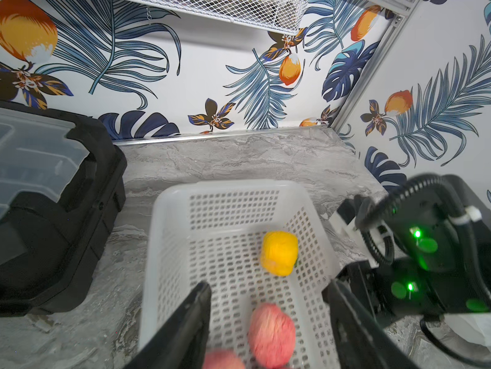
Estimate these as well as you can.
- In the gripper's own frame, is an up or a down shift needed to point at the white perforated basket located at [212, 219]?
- down
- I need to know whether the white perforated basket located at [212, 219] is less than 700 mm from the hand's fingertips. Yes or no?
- yes
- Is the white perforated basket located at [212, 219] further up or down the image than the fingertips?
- up
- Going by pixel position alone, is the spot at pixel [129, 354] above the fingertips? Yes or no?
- no
